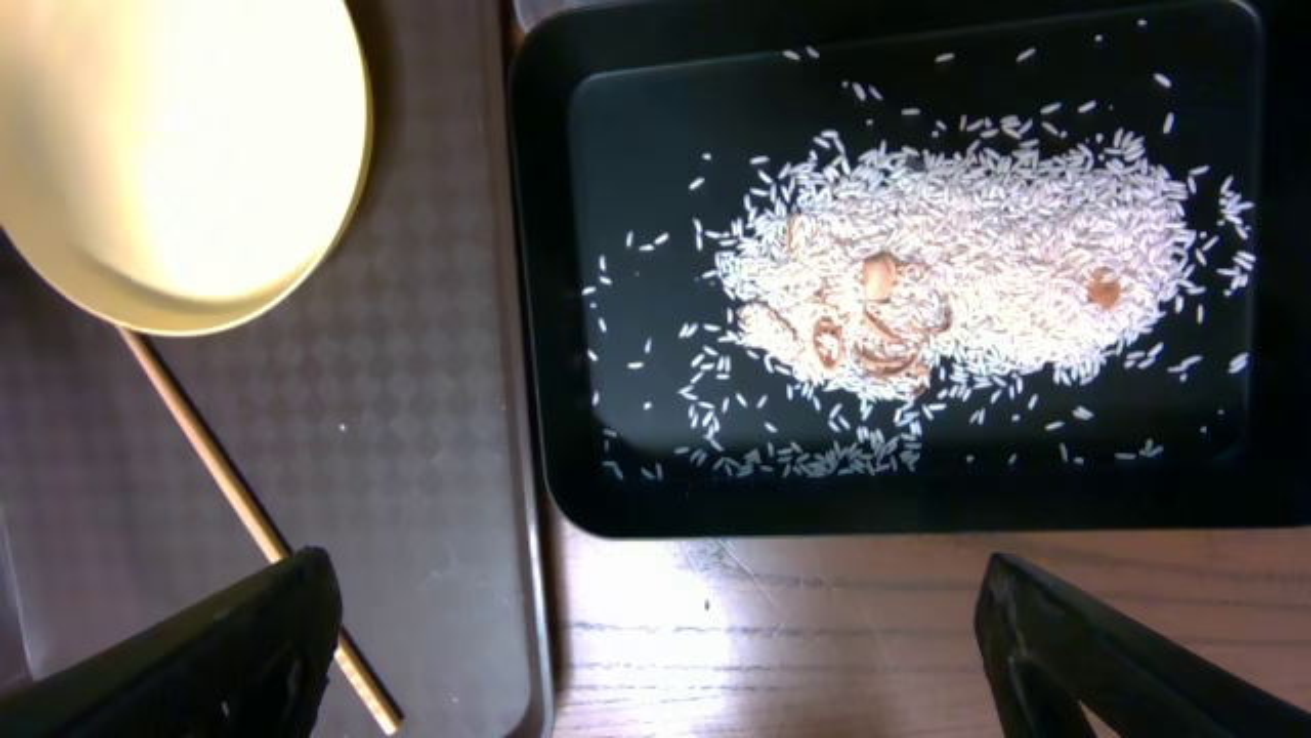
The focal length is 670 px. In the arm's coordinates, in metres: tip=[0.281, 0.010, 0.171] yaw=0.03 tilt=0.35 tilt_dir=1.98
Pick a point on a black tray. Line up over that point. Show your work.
Black tray: pixel (595, 142)
Spot straight below the gripper: (710, 405)
Gap right in the picture ~ -0.047 m
Gap up in the picture ~ 0.105 m
Picture right, in the arm's axes = (cos(yaw), sin(yaw)) = (cos(0.03), sin(0.03)) = (1.000, 0.030)
Picture up, in the arm's axes = (-sin(yaw), cos(yaw)) = (-0.030, 1.000)
Move = gap right * picture right + gap up * picture up = -0.047 * (1.000, 0.030) + 0.105 * (-0.030, 1.000) = (-0.050, 0.104) m
Target = tip + move = (0.281, 0.010) + (-0.050, 0.104) = (0.231, 0.114) m
Length of the move = sqrt((-0.050)**2 + 0.104**2) = 0.115 m
Lined up to begin with (within 0.02 m)? 0.115 >= 0.02, so no
